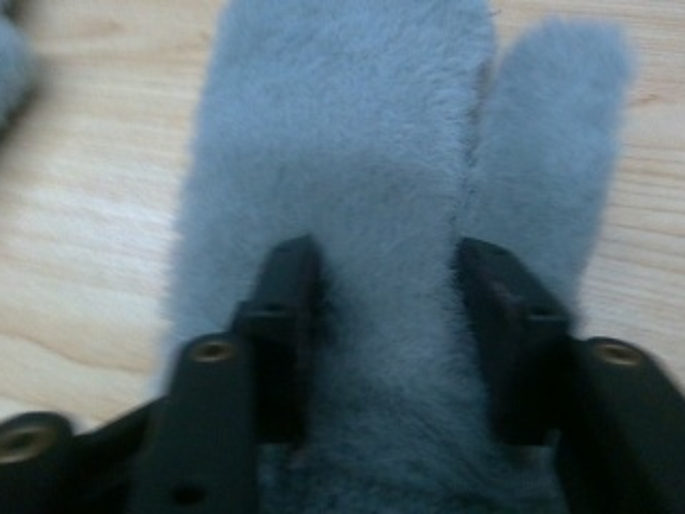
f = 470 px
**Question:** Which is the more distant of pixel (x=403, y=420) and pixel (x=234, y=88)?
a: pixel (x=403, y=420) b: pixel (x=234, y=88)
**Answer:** b

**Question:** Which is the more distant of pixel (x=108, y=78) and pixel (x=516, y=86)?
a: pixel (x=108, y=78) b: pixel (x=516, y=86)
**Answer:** a

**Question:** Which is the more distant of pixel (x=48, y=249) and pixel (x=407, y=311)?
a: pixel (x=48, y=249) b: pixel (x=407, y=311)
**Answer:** a

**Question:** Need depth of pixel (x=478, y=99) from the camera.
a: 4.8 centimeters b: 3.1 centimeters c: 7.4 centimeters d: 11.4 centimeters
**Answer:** d

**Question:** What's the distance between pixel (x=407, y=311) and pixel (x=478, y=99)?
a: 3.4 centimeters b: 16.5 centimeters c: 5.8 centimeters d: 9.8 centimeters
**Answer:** c

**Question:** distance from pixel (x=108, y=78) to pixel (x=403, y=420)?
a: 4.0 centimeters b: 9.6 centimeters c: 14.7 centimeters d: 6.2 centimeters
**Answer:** c

